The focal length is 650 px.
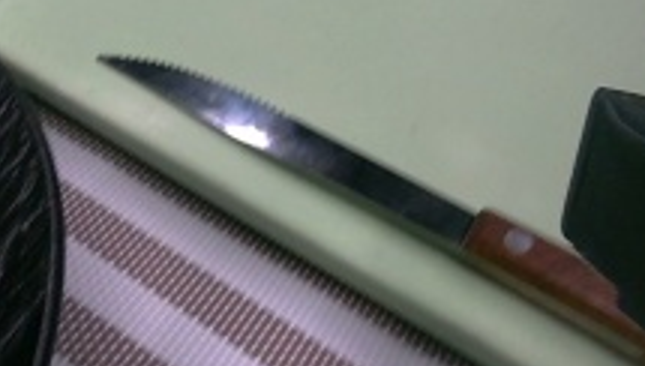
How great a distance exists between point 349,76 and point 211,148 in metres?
0.053

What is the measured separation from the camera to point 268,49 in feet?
0.645

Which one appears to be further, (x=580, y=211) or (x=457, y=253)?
(x=457, y=253)

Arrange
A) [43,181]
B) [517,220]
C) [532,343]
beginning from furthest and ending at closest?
[517,220] → [532,343] → [43,181]

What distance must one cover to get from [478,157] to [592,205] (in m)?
0.093

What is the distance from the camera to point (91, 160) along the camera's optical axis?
15.8cm

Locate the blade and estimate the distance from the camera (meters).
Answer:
(292,139), 0.170 meters

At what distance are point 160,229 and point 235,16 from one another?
0.277 ft

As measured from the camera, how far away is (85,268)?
0.455ft

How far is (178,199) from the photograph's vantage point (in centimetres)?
15.7

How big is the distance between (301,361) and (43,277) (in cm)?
5.5

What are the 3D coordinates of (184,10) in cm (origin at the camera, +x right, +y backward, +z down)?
(-4.4, -20.0, -5.5)

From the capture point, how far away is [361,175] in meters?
0.167

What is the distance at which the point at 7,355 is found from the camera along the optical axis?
10.1 centimetres

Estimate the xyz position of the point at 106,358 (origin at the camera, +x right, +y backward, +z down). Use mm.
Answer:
(-43, -126, 35)

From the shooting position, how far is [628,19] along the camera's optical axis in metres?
0.254

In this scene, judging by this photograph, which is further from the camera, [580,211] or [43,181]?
[43,181]

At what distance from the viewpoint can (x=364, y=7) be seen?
0.731 ft
